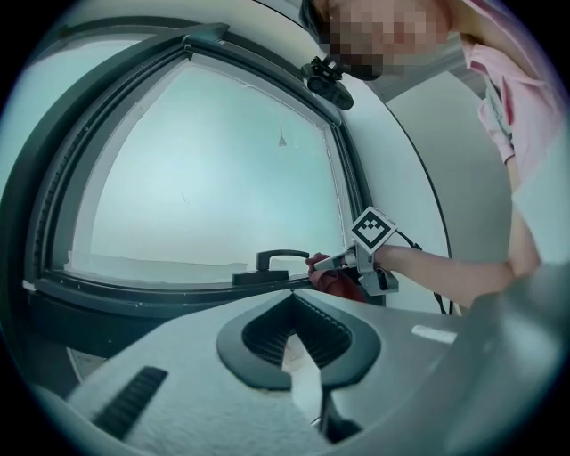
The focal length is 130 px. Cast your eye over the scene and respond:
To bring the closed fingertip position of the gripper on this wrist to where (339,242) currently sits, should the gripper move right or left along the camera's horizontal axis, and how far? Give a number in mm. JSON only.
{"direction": "right", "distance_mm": 198}

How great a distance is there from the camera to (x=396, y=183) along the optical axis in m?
0.466

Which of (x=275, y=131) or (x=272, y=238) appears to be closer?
(x=272, y=238)

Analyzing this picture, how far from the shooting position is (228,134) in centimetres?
31.0

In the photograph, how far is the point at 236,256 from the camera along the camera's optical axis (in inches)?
10.76

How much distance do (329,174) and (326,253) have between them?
352 millimetres

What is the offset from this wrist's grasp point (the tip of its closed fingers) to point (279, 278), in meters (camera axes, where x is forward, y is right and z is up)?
(0.167, -0.027, -0.057)

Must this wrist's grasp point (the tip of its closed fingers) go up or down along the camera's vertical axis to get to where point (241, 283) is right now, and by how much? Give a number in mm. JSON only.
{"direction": "down", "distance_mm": 52}

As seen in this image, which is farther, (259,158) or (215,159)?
(259,158)

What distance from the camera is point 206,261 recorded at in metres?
0.235

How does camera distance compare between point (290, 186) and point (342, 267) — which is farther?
point (290, 186)

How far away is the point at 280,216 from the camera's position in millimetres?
365

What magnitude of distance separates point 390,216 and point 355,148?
0.390 metres

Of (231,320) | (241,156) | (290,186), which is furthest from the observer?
(290,186)

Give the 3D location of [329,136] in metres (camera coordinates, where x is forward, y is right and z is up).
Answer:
(0.621, 0.216, 0.479)

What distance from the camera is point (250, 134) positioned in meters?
0.354

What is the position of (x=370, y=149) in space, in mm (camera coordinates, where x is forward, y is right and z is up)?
(558, 408, 389)

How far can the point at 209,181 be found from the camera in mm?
266

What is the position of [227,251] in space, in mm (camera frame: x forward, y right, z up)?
(264, -126, -52)

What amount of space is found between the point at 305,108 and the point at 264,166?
16.69 inches

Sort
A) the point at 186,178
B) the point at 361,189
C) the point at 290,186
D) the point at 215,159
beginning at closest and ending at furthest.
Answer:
the point at 186,178, the point at 215,159, the point at 290,186, the point at 361,189

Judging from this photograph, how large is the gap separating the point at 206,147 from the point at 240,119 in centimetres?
16.6

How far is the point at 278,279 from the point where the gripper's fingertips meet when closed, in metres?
0.177

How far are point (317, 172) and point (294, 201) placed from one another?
0.205m

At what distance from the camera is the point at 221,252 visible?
256 millimetres

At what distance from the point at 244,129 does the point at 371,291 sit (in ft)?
1.727

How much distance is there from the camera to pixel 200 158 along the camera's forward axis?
0.259 meters
